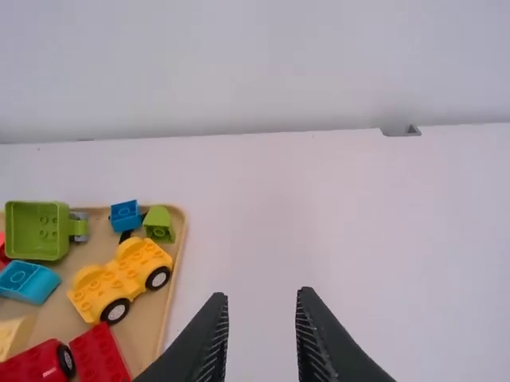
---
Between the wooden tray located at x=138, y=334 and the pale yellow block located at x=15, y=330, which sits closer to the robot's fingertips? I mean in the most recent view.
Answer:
The wooden tray
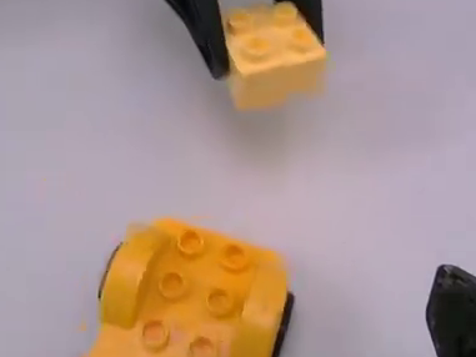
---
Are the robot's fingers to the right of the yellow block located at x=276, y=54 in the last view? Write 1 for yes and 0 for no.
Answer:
0
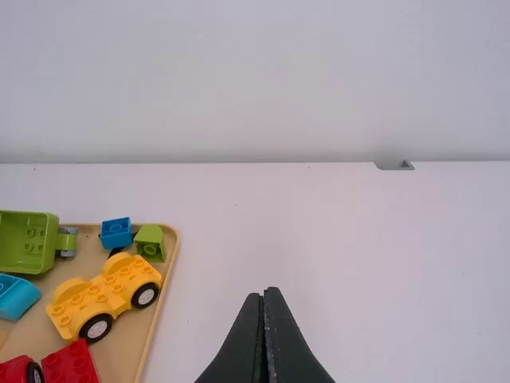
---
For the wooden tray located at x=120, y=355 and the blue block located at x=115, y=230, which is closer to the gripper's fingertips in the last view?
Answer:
The wooden tray
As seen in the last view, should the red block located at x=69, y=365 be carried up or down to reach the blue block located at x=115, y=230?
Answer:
Up
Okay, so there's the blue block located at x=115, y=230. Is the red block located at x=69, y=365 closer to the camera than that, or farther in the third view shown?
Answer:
Closer
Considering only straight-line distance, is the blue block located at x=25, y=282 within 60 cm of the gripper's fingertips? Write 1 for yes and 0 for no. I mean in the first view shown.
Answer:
1
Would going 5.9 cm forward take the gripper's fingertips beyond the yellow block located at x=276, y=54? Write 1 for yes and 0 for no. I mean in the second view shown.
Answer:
0
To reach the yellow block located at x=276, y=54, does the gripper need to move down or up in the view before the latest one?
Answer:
Up
